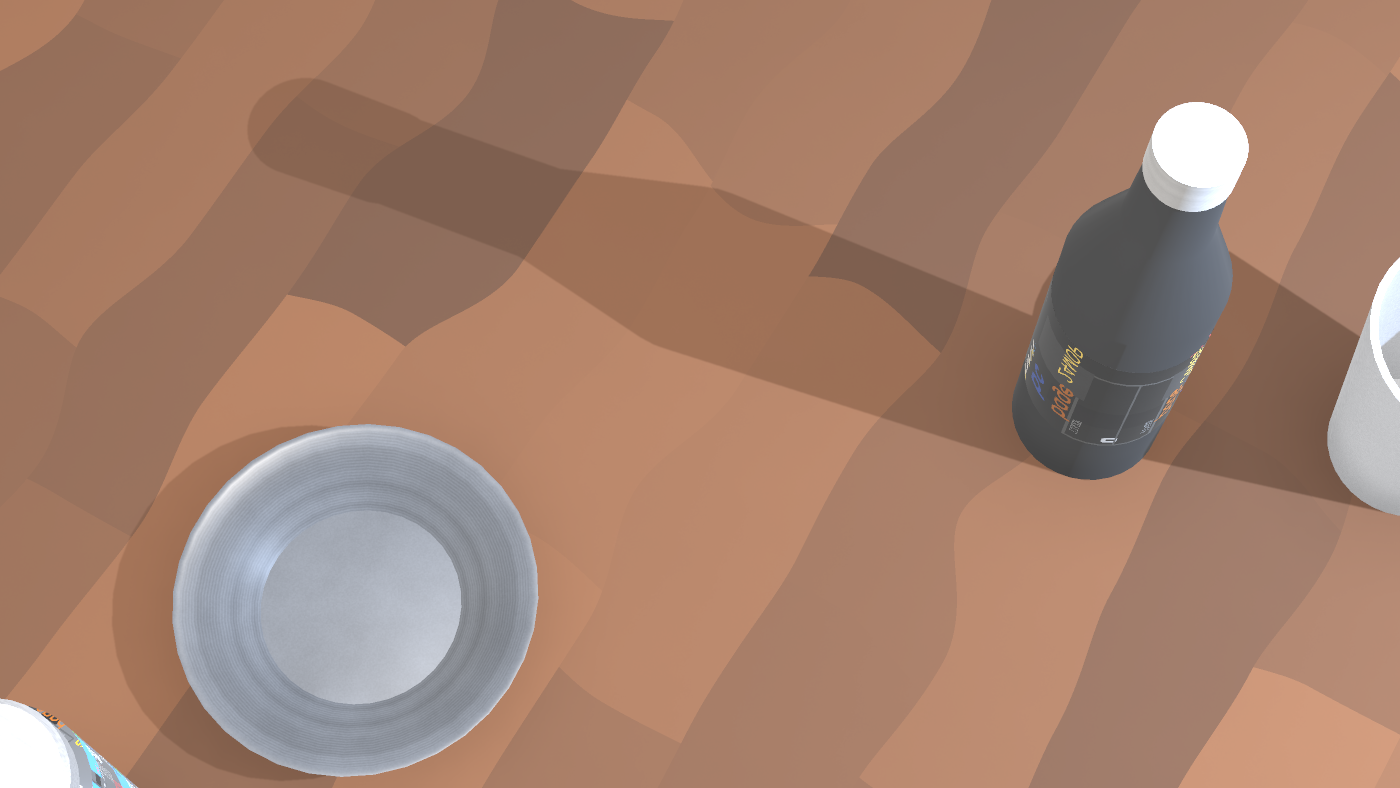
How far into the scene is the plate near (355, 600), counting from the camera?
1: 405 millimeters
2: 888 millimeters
2
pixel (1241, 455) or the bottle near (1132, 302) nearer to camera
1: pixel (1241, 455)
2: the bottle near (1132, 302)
2
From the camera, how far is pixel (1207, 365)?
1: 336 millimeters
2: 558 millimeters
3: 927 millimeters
3
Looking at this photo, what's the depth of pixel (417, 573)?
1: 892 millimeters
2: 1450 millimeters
1
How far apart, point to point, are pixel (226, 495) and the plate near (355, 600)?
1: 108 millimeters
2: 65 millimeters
2
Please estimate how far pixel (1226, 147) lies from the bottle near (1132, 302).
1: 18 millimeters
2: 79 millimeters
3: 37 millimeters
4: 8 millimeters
2
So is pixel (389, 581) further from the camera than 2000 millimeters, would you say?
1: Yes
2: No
2
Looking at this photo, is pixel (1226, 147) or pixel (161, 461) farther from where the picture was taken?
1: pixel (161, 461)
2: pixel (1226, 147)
1
